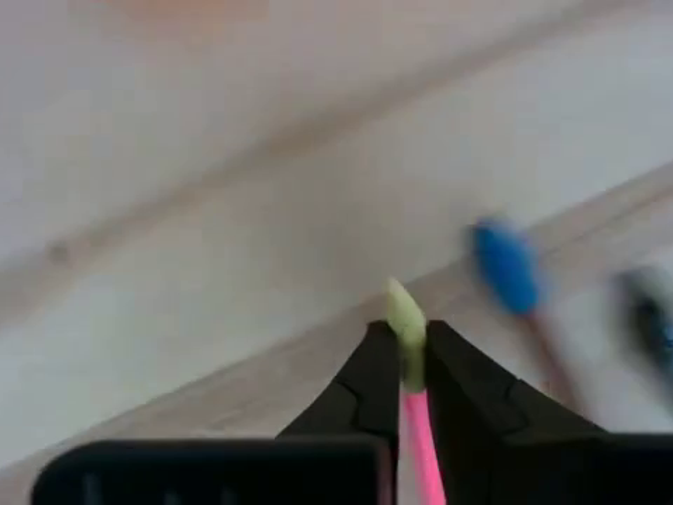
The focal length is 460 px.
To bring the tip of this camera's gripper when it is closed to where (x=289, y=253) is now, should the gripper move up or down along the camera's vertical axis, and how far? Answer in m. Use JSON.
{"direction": "up", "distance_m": 0.020}

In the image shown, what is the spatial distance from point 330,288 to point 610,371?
0.095m

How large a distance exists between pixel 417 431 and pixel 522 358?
4.0 centimetres

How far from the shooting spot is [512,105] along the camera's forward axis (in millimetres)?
118

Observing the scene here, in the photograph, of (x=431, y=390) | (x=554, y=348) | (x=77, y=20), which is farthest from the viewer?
(x=554, y=348)

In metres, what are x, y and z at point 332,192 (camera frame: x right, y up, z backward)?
(-0.001, 0.016, -0.123)

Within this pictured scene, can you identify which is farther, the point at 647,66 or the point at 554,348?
the point at 554,348

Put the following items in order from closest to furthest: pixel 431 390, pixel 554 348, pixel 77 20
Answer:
pixel 431 390 → pixel 77 20 → pixel 554 348

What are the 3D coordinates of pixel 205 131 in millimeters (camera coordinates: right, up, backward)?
(-33, 31, -118)

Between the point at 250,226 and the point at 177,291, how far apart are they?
0.091ft

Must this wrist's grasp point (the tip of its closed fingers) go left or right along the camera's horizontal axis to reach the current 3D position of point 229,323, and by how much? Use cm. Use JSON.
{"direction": "left", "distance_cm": 4.7}

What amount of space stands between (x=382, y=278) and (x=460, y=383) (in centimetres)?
6.0

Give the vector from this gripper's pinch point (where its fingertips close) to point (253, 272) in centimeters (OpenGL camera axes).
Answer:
(-4.0, 1.5, -2.0)

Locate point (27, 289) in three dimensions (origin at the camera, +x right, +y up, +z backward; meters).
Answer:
(-0.084, -0.010, -0.128)

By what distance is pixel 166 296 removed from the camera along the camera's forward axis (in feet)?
0.425

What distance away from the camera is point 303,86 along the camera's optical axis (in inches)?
4.55

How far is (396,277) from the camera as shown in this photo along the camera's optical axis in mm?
130

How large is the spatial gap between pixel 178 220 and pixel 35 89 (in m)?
0.045

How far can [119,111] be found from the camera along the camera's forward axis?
0.116 metres

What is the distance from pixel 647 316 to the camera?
13.5cm

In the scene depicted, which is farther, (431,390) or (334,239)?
(334,239)

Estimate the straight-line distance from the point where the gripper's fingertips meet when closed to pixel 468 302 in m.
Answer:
0.034

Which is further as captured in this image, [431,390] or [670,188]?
[670,188]

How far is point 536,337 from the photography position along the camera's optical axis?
0.136 meters

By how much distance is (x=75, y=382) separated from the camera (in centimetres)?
13.6

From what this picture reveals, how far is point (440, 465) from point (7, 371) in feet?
0.408

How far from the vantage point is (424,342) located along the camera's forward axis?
9.4 cm
